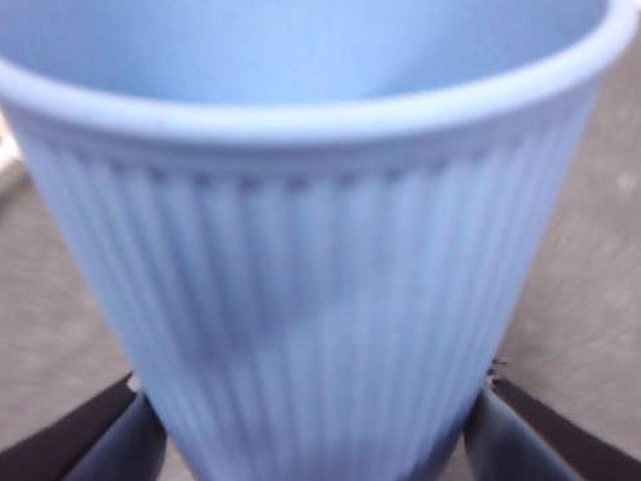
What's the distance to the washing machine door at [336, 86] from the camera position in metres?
This photo doesn't show any washing machine door.
